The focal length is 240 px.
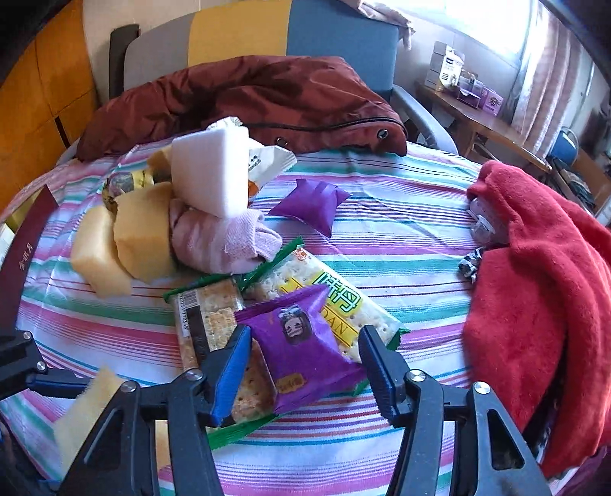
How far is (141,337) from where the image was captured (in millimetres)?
139

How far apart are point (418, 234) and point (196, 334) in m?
0.208

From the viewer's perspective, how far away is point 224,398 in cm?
7.2

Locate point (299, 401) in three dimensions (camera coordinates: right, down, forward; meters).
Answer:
(-0.002, 0.067, 0.104)

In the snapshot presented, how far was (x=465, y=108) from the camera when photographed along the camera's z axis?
554mm

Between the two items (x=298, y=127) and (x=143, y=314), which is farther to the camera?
(x=298, y=127)

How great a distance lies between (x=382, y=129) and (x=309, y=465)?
0.328 m

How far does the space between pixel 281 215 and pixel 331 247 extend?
56mm

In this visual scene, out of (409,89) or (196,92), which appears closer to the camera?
(196,92)

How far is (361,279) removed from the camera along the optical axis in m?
0.180

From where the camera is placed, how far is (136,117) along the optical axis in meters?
0.241

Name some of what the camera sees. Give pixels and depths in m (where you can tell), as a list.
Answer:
- red towel (535, 286)
- purple snack packet (301, 343): 0.107 m
- dark red jacket (248, 99): 0.245 m

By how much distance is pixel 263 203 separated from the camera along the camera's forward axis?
220 mm

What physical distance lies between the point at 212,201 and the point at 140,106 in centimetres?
30.2

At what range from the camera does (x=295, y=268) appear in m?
0.160

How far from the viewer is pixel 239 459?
0.102 m

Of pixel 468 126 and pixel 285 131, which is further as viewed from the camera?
pixel 468 126

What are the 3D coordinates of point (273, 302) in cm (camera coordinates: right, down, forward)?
(-1.7, 1.9, 12.7)
